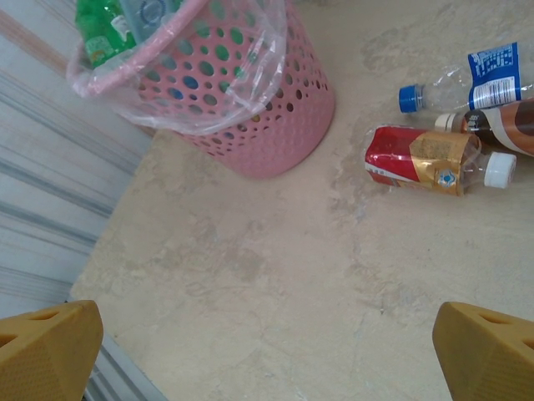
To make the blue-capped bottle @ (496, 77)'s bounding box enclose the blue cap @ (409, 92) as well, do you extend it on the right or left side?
left
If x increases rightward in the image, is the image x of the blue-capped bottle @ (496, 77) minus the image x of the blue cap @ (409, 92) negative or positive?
positive
